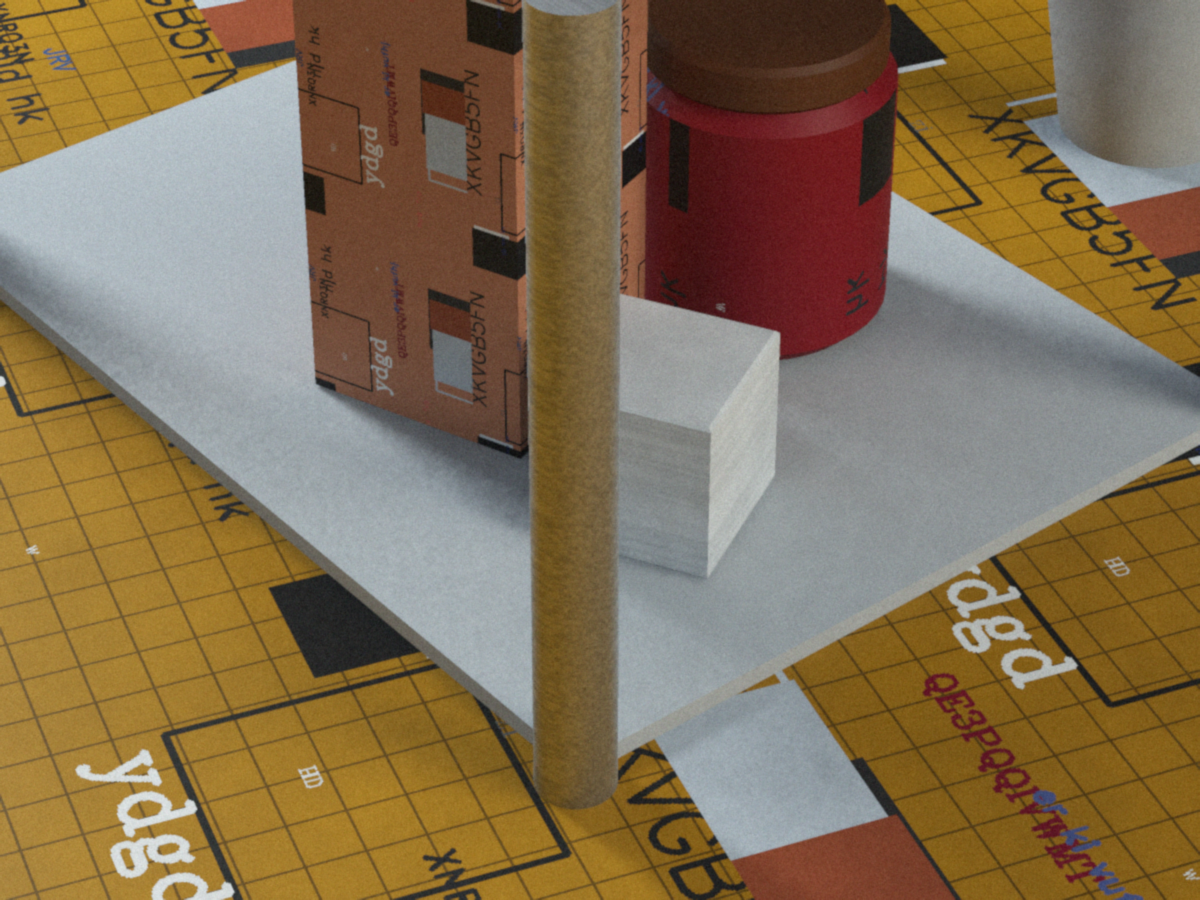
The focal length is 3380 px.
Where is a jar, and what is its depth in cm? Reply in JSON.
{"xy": [770, 163], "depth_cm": 96.3}
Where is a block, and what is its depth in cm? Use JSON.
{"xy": [692, 432], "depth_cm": 89.8}
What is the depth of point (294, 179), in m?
1.093
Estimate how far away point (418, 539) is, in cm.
94.0
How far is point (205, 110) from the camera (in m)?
1.128
